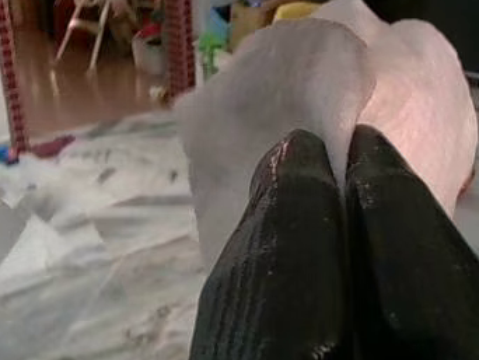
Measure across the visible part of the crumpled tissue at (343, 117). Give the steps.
Real size ≈ 7.3 cm
Edge pixels: (185, 153), (469, 90)
Size in pixels = √((469 - 185)² + (153 - 90)²) = 291 px
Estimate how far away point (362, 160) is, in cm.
8.0
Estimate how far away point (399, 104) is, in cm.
12.2
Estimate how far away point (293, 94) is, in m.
0.107
